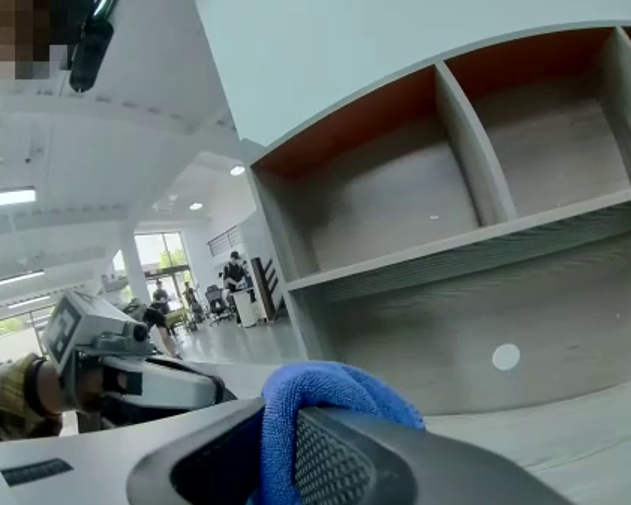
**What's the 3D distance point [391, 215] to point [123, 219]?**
Roughly 144.6 in.

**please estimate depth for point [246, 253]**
Roughly 150.7 in.

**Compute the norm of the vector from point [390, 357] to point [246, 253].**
Roughly 145.1 in.

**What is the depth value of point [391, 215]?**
Roughly 15.3 in.

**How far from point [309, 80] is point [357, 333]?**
Roughly 20.6 in.

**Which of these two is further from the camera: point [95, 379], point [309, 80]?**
Point [309, 80].

